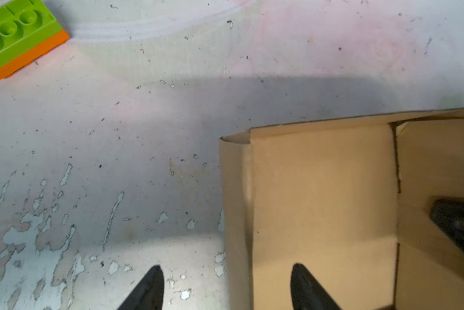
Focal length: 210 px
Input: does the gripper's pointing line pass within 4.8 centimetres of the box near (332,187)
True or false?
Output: false
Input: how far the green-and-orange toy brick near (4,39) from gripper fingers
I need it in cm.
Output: 23.0 centimetres
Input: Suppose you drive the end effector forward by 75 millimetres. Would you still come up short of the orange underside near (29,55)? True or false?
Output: true
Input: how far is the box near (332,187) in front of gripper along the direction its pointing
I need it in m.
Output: 0.071 metres
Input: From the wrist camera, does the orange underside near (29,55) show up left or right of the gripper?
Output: left
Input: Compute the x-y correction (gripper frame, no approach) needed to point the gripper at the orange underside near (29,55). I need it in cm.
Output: 15.9 centimetres left, 7.4 centimetres up
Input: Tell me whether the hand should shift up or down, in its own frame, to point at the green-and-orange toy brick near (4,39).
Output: up
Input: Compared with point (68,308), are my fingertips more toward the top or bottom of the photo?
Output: top
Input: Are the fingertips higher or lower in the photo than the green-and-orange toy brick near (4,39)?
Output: lower
